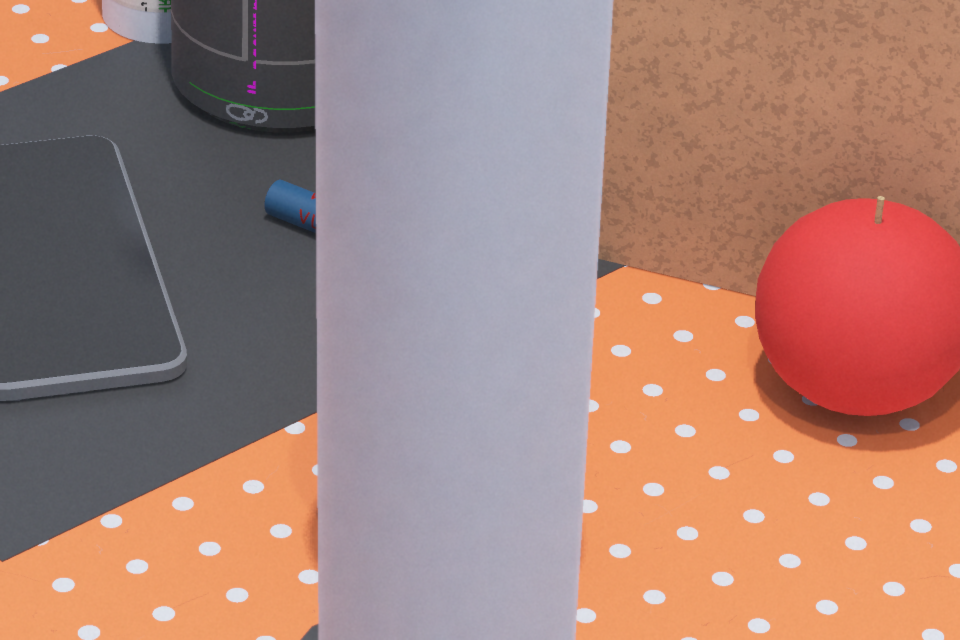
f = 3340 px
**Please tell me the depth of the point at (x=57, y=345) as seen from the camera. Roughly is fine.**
4 ft

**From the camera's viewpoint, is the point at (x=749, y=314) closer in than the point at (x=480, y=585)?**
no

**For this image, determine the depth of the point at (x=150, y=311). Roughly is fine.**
4 ft

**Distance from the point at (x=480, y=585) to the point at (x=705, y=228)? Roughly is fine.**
2 ft

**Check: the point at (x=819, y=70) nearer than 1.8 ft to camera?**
no

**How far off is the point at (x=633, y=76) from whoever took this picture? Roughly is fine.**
4 ft

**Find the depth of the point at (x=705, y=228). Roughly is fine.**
4 ft

